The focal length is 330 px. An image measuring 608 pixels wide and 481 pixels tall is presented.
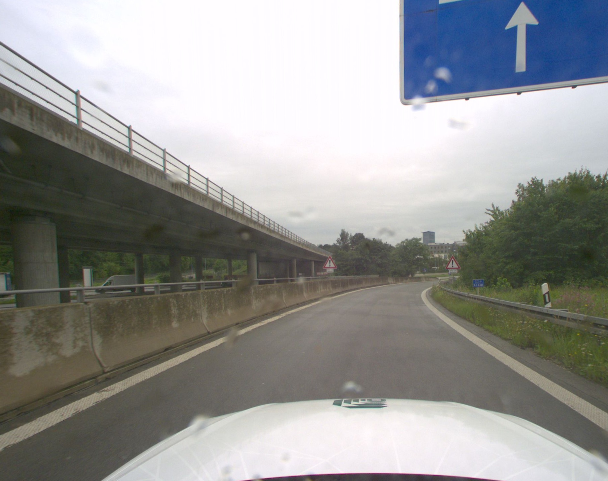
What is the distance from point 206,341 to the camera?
285 inches

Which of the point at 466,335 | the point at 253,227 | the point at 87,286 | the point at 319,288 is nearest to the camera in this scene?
the point at 87,286

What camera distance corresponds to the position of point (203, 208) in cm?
1937

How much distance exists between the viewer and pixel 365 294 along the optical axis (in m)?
22.8

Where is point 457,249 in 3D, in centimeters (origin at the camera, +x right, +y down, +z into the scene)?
(1265, 68, 2522)

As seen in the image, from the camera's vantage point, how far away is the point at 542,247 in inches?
775

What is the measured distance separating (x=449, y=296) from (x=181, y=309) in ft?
41.0

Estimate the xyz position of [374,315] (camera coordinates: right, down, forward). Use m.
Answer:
(2.56, 2.67, 11.28)

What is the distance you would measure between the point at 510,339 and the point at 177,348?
716 cm

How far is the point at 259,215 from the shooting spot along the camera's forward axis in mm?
31601

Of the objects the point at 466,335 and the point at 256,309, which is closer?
the point at 466,335

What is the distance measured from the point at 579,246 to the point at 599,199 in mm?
3336

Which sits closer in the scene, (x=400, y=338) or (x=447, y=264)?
(x=400, y=338)

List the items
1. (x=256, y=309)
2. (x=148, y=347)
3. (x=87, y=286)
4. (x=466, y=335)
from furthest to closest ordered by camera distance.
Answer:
(x=256, y=309) > (x=466, y=335) > (x=87, y=286) > (x=148, y=347)

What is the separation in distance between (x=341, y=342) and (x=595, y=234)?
20.9 m

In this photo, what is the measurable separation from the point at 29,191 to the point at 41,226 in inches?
54.8

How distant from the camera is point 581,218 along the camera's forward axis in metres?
17.0

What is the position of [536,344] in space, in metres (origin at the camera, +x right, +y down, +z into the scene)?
(4.68, 2.05, 5.77)

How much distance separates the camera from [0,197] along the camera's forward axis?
12.3 metres

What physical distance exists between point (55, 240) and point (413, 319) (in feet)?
46.0

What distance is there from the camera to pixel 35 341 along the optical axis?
4.25 meters

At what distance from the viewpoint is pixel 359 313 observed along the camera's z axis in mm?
11877

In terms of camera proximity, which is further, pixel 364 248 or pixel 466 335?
pixel 364 248
